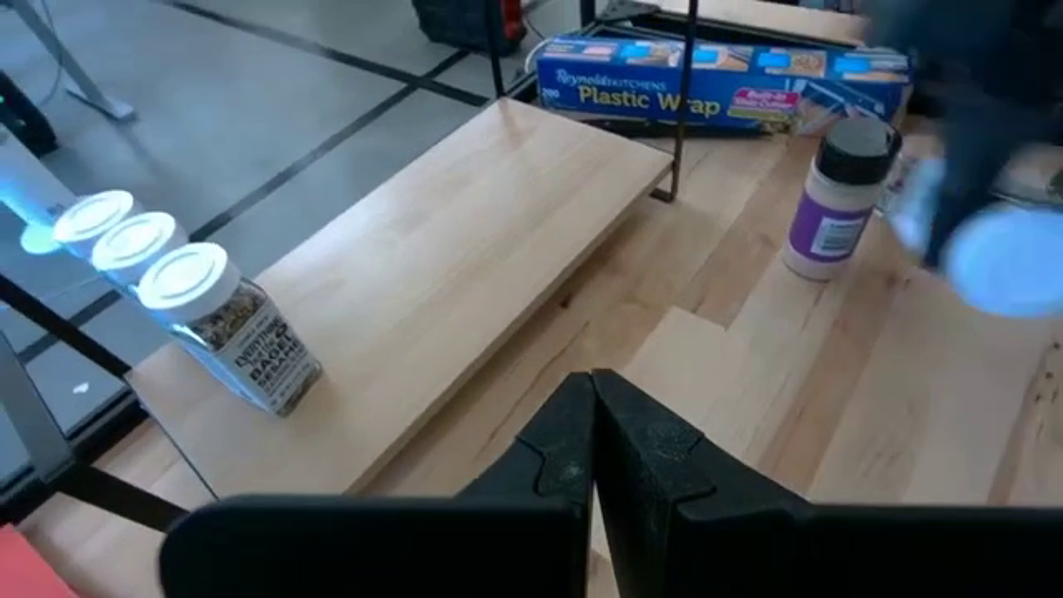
Prompt: If the image is turned a quarter turn clockwise, does the white-lidded spice jar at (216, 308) end up higher or lower than the black lid?
A) lower
B) higher
Response: B) higher

Prompt: If the photo were rotated 180 degrees, which side of the black lid would the white-lidded spice jar be on, left or right?
A) right
B) left
Response: A) right

